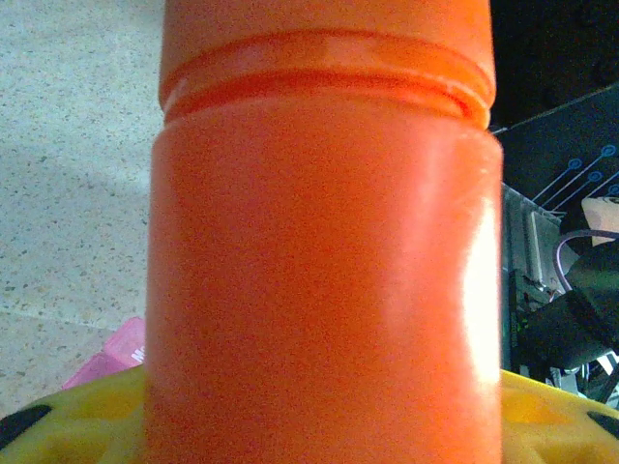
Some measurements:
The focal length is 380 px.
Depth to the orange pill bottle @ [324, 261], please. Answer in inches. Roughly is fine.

about 2 inches

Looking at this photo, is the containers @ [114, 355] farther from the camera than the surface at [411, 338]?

yes

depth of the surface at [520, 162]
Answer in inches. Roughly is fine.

about 24 inches

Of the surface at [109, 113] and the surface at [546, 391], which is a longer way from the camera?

the surface at [109, 113]

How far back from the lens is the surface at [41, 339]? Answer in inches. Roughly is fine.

about 9 inches

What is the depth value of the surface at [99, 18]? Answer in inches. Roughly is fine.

about 18 inches

